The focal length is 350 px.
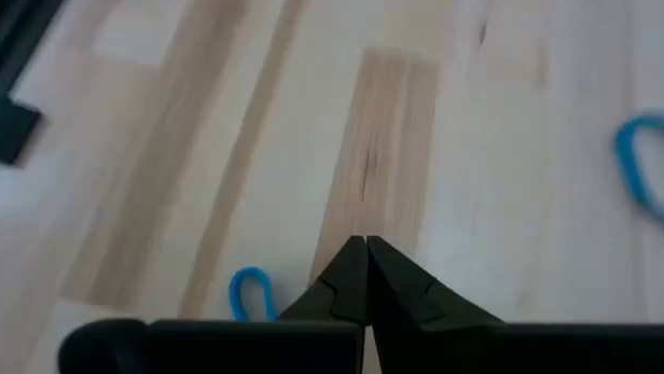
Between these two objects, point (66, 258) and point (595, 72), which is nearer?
point (66, 258)

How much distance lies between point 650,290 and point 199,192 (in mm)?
188

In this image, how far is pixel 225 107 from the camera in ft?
0.504

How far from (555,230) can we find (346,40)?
12.6 cm

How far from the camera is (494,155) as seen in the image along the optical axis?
15.5cm

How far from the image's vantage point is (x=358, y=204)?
0.144m

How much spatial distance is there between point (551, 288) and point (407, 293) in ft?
0.341

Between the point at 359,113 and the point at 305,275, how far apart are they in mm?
74

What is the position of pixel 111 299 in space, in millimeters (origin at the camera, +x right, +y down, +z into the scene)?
(-81, 41, 127)

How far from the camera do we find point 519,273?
0.461 feet

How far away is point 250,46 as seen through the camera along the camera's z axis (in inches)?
6.45

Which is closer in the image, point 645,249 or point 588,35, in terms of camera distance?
point 645,249

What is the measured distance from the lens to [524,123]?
0.529ft

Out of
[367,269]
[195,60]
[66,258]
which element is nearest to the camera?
[367,269]

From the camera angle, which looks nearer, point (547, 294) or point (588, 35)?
point (547, 294)

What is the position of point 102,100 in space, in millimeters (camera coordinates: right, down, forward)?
(-99, -37, 151)

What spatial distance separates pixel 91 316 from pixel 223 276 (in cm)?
4.8

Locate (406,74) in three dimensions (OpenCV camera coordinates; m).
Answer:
(0.035, -0.052, 0.165)

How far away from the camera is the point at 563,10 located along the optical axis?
0.183m

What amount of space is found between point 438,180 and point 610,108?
0.317ft

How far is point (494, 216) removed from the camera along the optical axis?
0.147 metres

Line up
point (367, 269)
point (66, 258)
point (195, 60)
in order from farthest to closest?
point (195, 60) → point (66, 258) → point (367, 269)

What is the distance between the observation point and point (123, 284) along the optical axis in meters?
0.129
